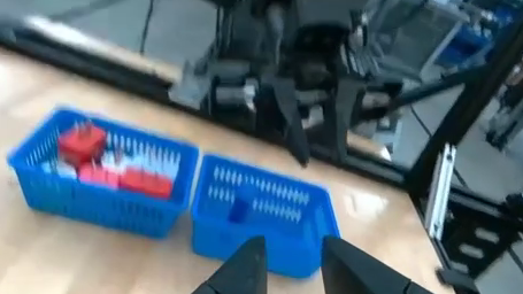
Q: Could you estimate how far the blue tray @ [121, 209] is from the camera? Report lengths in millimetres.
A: approximately 335 mm
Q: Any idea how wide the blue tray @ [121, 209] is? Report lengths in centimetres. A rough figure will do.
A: approximately 15 cm
